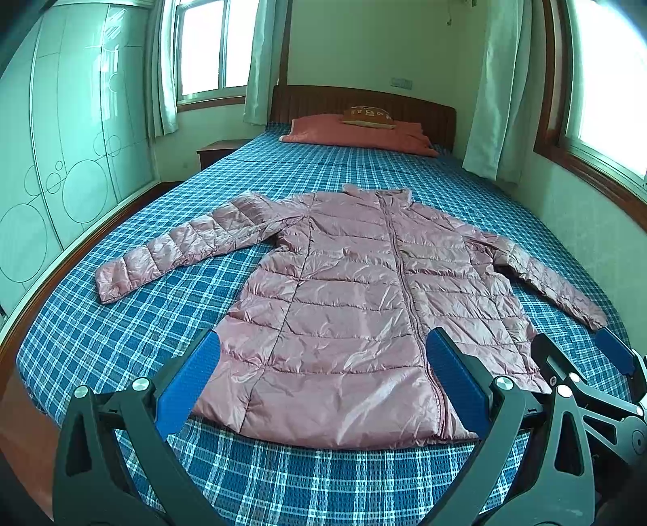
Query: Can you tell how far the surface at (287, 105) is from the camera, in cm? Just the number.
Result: 167.8
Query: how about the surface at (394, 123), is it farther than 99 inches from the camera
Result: no
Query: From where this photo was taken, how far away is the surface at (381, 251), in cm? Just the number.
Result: 49.7
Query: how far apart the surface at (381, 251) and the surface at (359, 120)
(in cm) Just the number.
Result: 126.7
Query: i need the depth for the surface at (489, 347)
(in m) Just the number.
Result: 0.313
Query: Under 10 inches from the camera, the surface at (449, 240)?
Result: no
